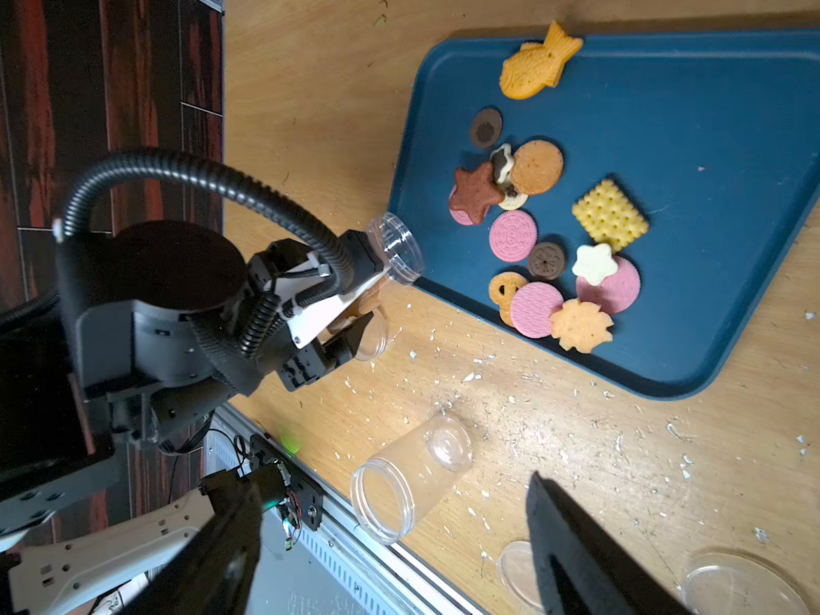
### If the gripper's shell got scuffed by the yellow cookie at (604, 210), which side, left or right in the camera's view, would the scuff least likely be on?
Left

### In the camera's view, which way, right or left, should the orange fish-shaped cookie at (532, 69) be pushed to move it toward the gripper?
Left

